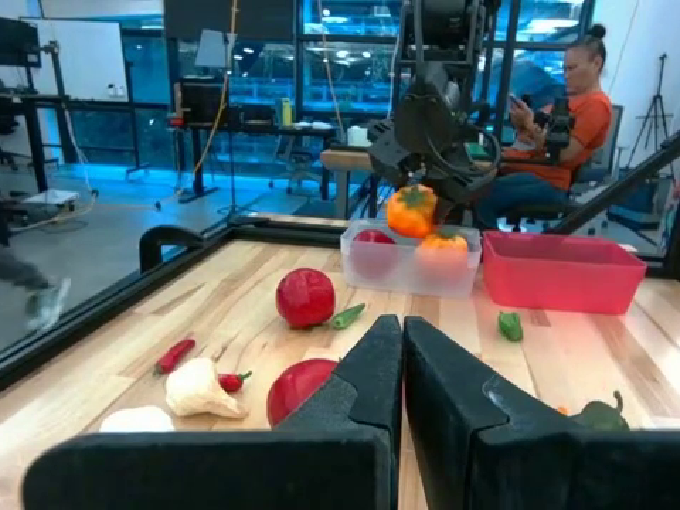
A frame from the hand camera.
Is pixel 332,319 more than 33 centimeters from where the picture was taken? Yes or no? Yes
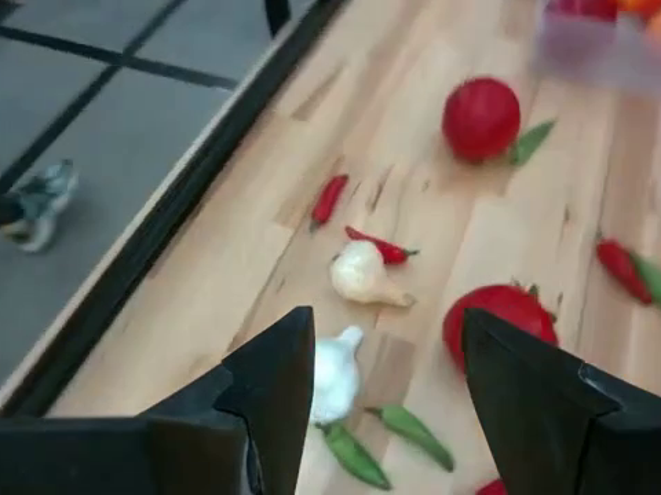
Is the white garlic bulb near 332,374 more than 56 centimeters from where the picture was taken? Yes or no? No
